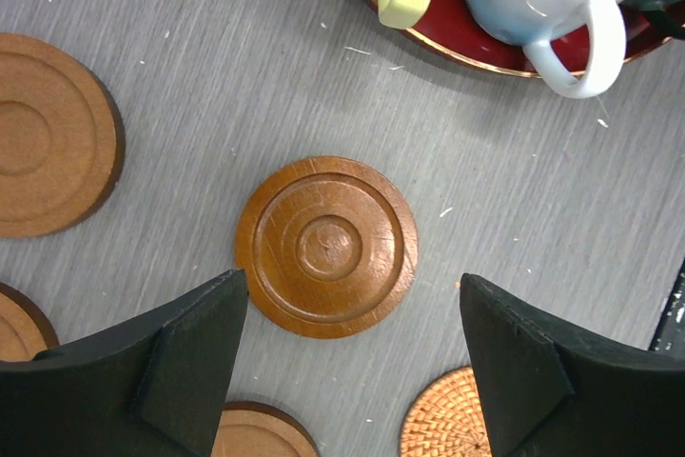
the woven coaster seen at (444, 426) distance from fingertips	7 inches
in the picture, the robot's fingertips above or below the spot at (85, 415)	above
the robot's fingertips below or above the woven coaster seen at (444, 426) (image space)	above
